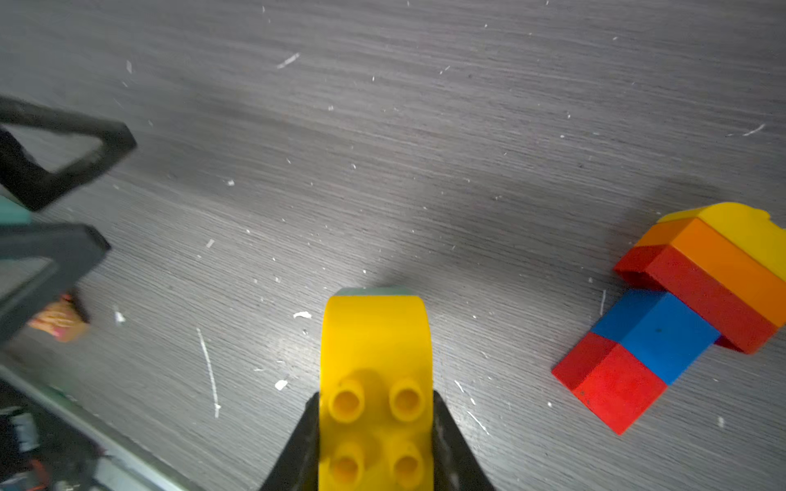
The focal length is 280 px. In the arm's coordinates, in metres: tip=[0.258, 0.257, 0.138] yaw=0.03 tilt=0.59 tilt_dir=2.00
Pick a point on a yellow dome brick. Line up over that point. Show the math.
Yellow dome brick: at (377, 340)
Going straight down, the gripper lands at: (382, 404)
Gap right in the image ≈ 0.003 m
Gap up in the image ≈ 0.025 m
Image right, in the arm's axes = (cos(yaw), sin(yaw)) = (cos(0.03), sin(0.03)) = (1.000, 0.030)
Image up, in the arm's axes = (-sin(yaw), cos(yaw)) = (-0.030, 1.000)
Move = gap right × image right + gap up × image up = 0.003 × (1.000, 0.030) + 0.025 × (-0.030, 1.000) = (0.002, 0.025) m
Target = tip + move = (0.258, 0.257) + (0.002, 0.025) = (0.260, 0.282) m
Length of the move = √(0.002² + 0.025²) = 0.025 m
Lined up before moving (within 0.02 m)? 0.025 ≥ 0.02, so no
